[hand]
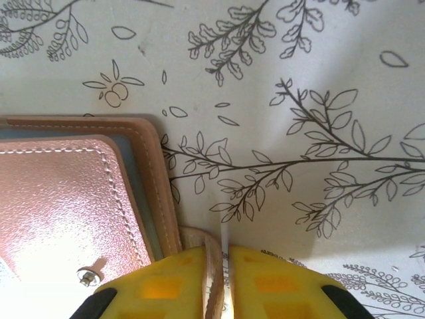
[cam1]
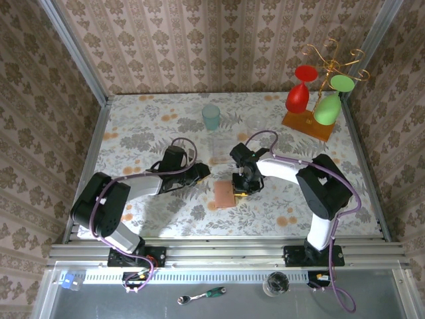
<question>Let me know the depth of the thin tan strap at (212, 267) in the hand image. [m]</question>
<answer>0.091 m</answer>
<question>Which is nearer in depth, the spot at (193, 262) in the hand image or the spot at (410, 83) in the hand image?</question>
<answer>the spot at (410, 83) in the hand image</answer>
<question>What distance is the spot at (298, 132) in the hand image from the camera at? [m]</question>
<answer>0.064 m</answer>
